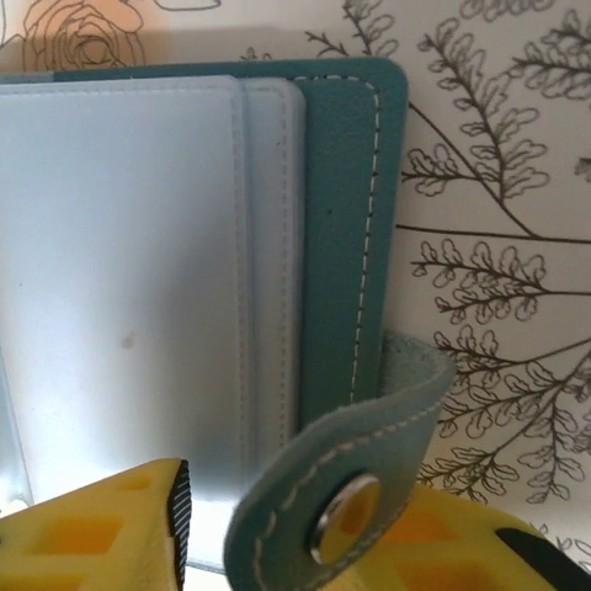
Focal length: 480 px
[request] Could you work out how far sideways the hand must move to line up with the snap strap seen at x=357, y=491, in millimeters?
[reply] 13 right
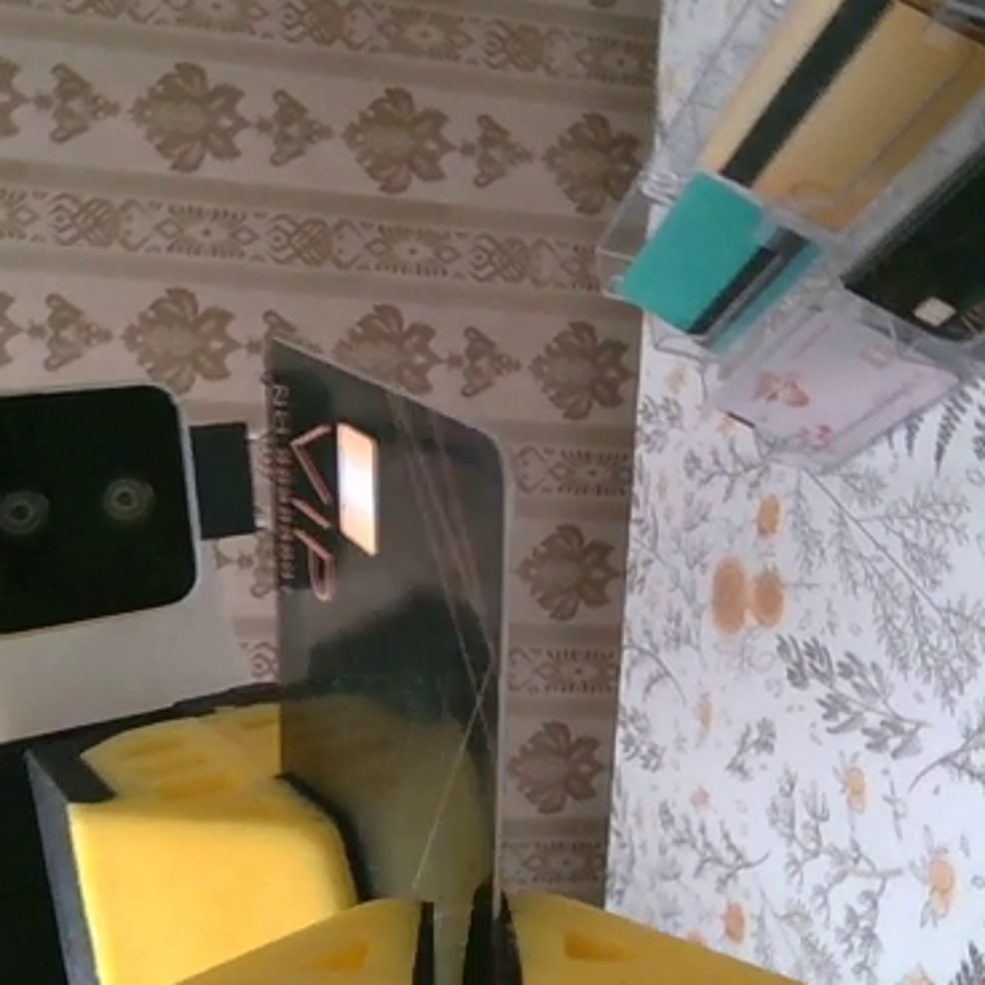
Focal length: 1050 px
[request] Could you work out how far sideways the hand must move to line up with the teal card seen at x=699, y=266, in millimeters?
[reply] 97 right
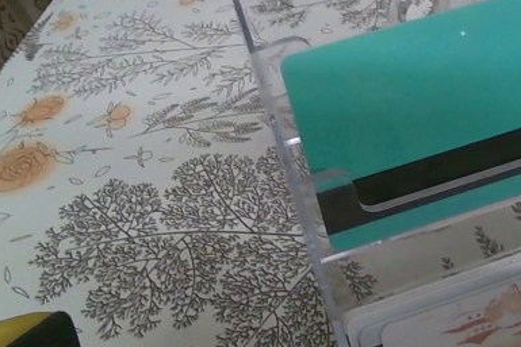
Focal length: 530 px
[request] Could you work out how far sideways the hand must move to line up with the credit cards seen at x=455, y=88, in millimeters?
[reply] 30 right
